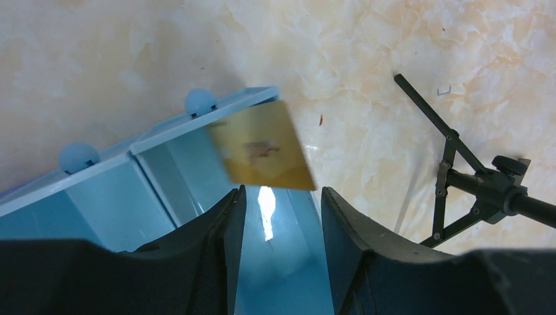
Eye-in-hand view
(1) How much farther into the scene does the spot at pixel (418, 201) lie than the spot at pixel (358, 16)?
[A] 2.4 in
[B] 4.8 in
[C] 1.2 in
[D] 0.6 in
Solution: A
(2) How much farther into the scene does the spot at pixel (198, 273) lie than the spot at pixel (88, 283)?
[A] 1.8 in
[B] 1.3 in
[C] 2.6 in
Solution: B
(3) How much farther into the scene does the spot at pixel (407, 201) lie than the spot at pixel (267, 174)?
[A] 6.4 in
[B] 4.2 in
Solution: B
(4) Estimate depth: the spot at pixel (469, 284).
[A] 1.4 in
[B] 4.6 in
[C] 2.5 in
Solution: A
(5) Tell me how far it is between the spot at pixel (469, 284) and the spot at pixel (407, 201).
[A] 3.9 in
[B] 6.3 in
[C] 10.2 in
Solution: C
